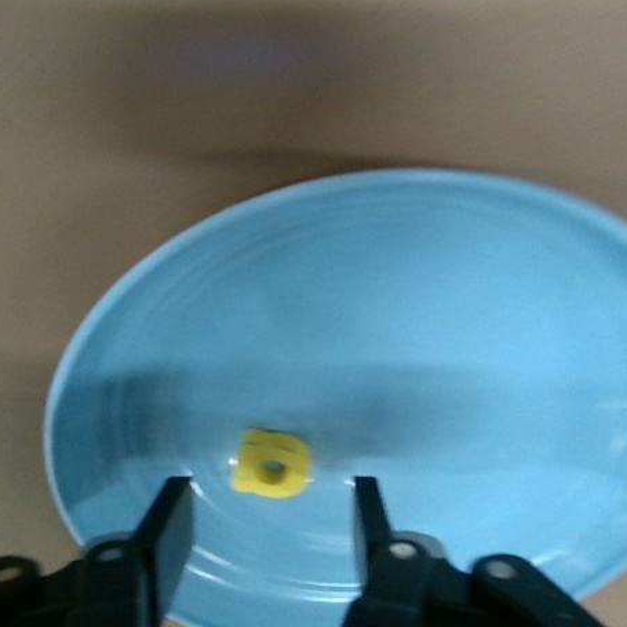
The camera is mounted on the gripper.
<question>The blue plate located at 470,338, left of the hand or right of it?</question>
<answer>The blue plate located at 470,338? right.</answer>
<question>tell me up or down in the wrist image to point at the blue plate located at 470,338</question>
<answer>Looks like up.</answer>
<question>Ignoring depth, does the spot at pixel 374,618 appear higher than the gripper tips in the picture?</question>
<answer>No.</answer>
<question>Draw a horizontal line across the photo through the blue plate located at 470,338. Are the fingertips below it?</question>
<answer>Yes.</answer>
